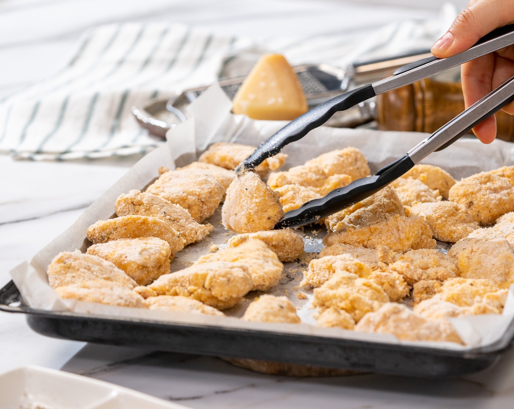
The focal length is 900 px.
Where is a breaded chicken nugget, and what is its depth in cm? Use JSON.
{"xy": [387, 235], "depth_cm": 50.2}
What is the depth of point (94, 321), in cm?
41.4
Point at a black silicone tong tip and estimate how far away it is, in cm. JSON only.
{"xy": [304, 125], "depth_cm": 50.2}
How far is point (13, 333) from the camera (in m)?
0.463
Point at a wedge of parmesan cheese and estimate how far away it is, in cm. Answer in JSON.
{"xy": [271, 91], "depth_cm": 70.6}
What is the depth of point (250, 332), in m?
0.401
